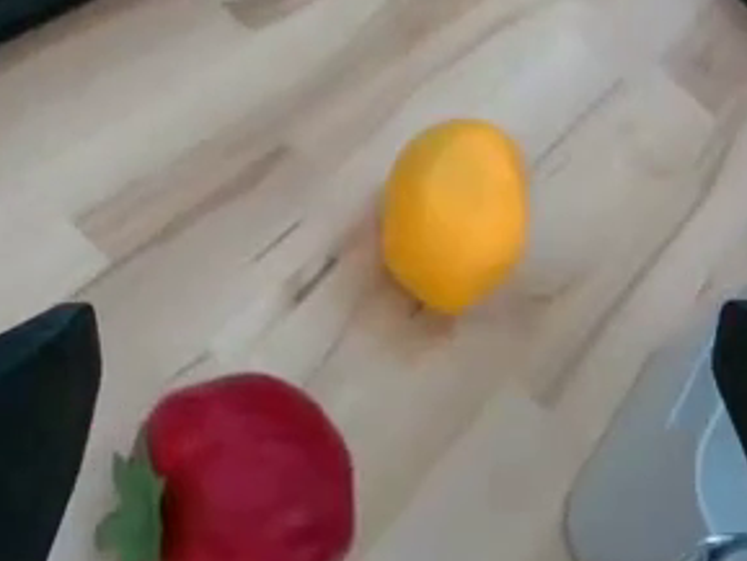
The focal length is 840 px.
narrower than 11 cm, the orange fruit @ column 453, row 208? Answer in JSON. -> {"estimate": true}
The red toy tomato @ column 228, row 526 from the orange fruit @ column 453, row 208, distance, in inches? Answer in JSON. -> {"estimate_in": 5.4}
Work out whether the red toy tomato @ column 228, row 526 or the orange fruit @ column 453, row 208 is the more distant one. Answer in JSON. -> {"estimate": "orange fruit"}
